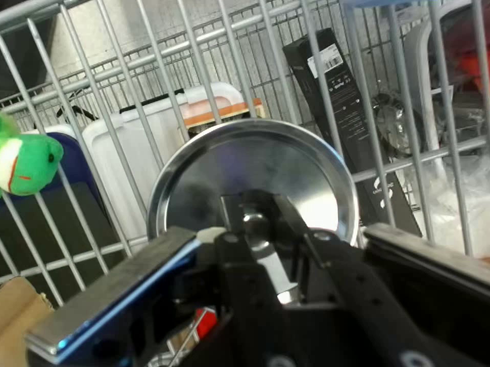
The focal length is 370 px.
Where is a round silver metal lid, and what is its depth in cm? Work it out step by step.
Location: (254, 153)
Endpoints: (158, 177), (352, 182)
Apparent size = √((352 - 158)² + (182 - 177)²) = 194 px
Physical size ≈ 9.6 cm
Distance from the camera = focal length × physical size / apparent size = 370 × 9.6 / 194 = 18.3 cm
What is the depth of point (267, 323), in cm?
8.1
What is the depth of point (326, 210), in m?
0.191
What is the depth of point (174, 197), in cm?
19.4
